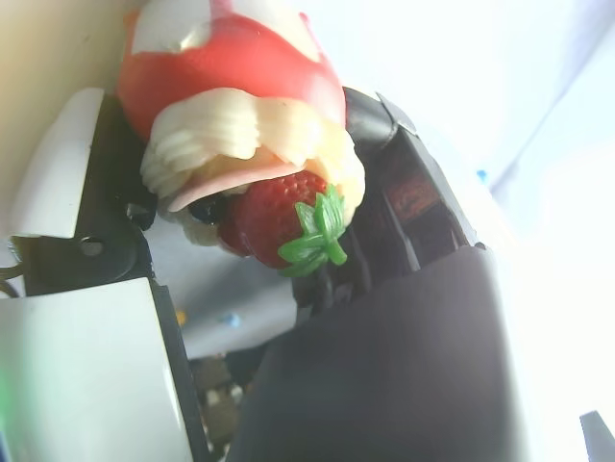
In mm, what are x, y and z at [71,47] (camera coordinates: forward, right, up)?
(85, -71, 55)

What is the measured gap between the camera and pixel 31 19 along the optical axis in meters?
0.08

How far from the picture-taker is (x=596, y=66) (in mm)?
221

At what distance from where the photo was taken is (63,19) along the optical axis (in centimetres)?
8.0

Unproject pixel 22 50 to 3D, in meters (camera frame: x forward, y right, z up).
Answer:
(0.080, -0.081, 0.051)

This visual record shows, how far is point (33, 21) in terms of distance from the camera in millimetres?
76

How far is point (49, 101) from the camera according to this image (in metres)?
0.09

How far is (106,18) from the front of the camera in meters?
0.08

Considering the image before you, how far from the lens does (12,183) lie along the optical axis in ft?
0.36

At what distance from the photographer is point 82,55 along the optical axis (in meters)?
0.09

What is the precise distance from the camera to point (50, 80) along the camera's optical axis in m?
0.09
